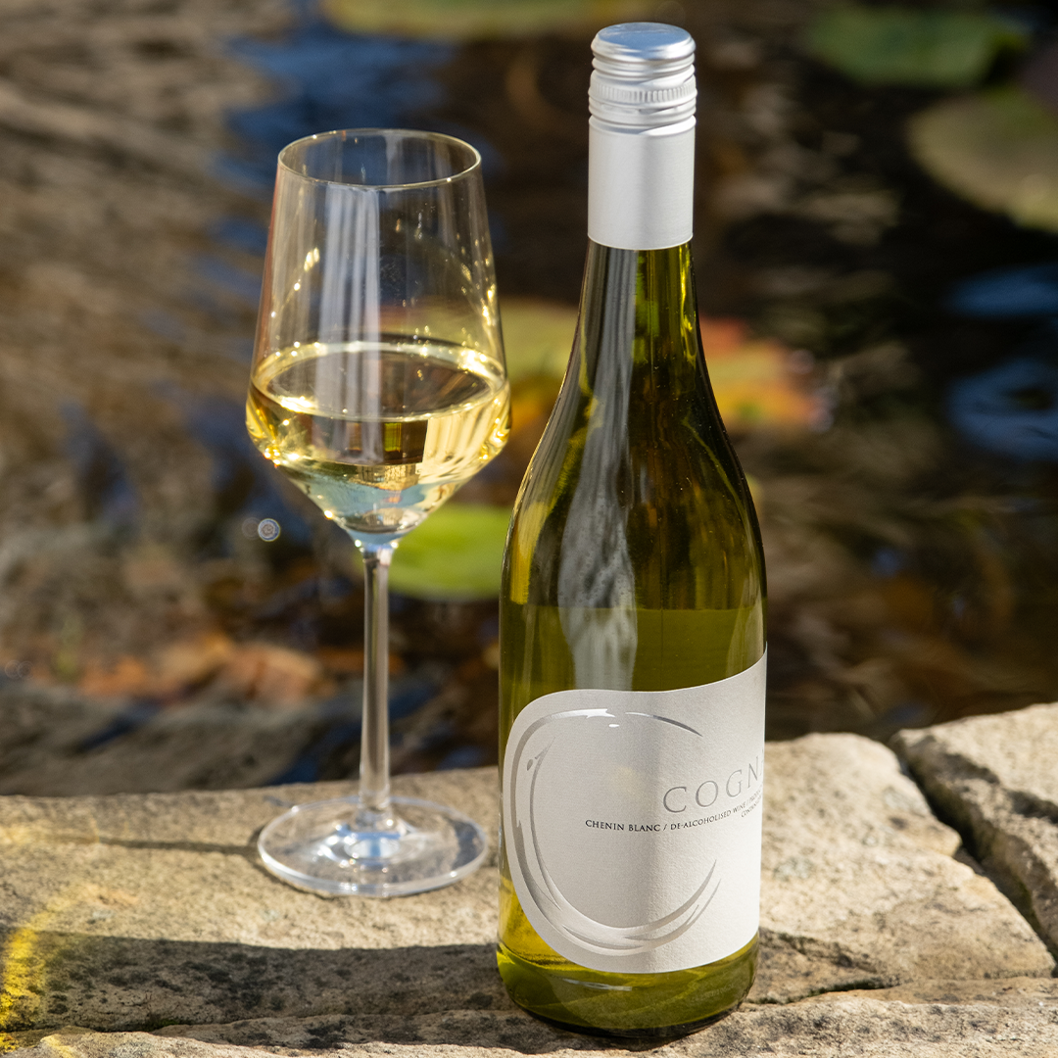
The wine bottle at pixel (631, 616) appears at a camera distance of 65.9 centimeters.
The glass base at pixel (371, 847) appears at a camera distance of 74.4 centimeters.
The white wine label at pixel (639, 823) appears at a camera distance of 62.2 centimeters.
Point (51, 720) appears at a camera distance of 87.1 centimeters.
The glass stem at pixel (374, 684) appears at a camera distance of 73.3 centimeters.
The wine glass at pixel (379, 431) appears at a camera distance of 68.3 centimeters.
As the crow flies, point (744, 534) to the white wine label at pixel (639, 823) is 10.6 centimeters.
